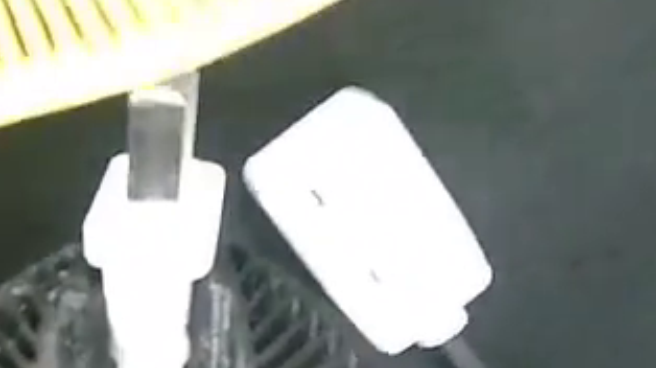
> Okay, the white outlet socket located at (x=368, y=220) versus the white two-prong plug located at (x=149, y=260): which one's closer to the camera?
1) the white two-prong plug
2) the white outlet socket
1) the white two-prong plug
